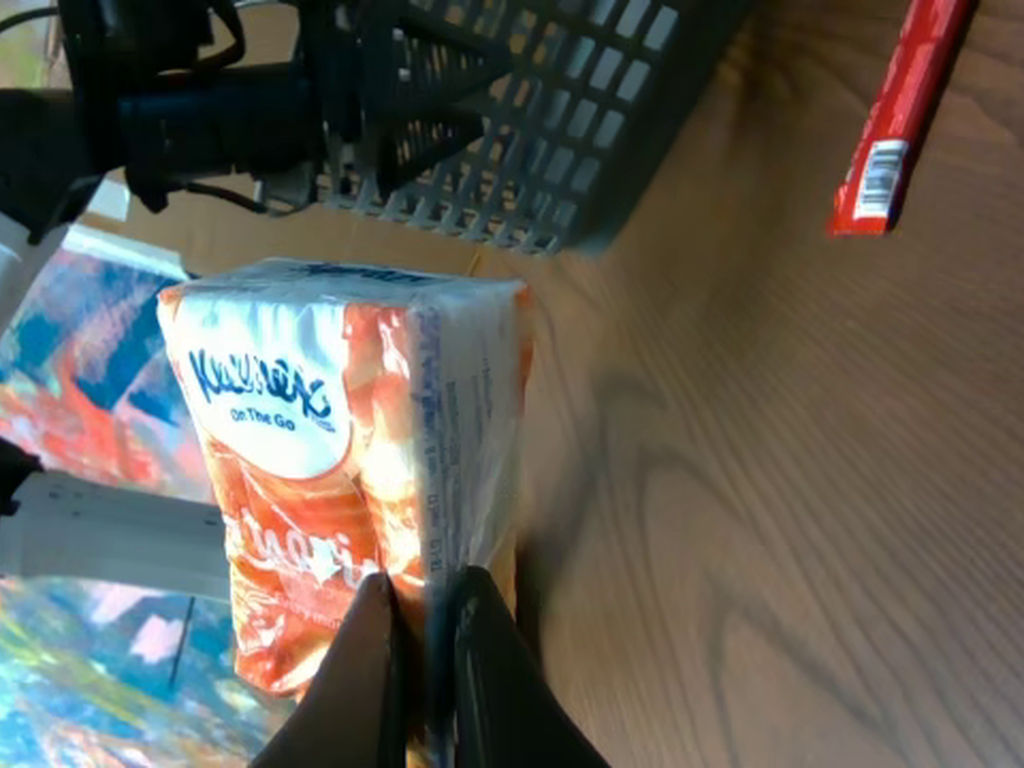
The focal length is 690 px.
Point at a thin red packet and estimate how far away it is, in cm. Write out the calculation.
Position in the image: (924, 54)
Edge pixels: (874, 107), (922, 125)
Span in pixels = sqrt((922 - 874)^2 + (125 - 107)^2) = 51 px
Real span: about 2.2 cm
Distance = focal length * real span / span in pixels = 690 * 2.2 / 51 = 29.8 cm
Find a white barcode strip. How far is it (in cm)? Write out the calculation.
Position in the image: (886, 150)
Edge pixels: (871, 215), (890, 141)
Span in pixels = sqrt((890 - 871)^2 + (215 - 141)^2) = 76 px
Real span: about 3.3 cm
Distance = focal length * real span / span in pixels = 690 * 3.3 / 76 = 30.0 cm
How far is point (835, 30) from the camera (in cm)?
36.8
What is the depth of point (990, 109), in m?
0.264
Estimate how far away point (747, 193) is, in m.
0.404
